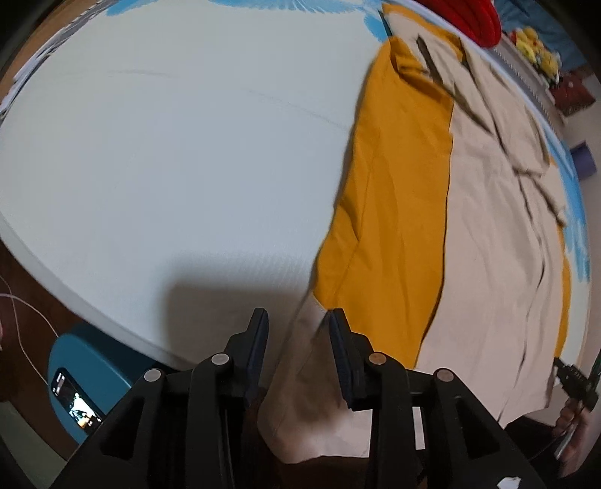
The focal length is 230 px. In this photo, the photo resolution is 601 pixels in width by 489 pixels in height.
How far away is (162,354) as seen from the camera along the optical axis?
0.119 metres

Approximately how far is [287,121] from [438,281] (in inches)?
6.68

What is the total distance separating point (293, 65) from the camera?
0.170 m

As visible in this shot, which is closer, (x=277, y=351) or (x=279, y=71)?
(x=277, y=351)

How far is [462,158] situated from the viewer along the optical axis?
0.609ft

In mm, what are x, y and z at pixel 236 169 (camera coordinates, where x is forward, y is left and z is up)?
(147, 42, 59)

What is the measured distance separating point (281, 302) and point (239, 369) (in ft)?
0.210

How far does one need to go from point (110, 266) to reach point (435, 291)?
233 mm

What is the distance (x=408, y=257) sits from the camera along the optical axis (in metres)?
0.146

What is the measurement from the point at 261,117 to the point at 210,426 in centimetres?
18.8

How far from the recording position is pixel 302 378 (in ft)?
0.383

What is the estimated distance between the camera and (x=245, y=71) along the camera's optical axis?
0.159m

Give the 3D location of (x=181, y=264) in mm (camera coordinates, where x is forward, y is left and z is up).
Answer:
(131, 73, -6)

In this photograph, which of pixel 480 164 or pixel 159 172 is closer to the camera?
pixel 159 172

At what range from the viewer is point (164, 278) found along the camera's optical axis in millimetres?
127

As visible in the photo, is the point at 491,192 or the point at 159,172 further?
the point at 491,192

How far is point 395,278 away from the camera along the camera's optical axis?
140mm
